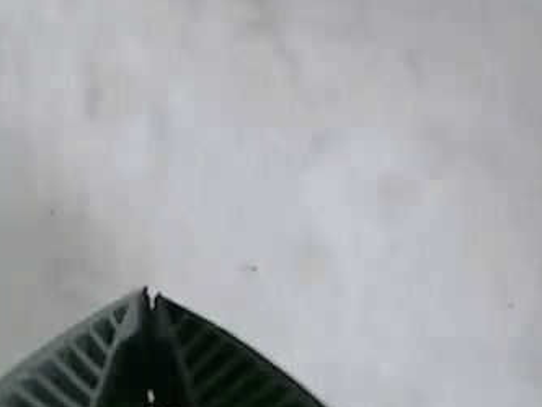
The z-distance from the camera to the spot at pixel 353,167 is 160 mm.
The direct distance between the spot at pixel 105,48 and the spot at pixel 191,263 works out to 54 mm.
The spot at pixel 198,259 lies at roughly 166 mm from the camera.
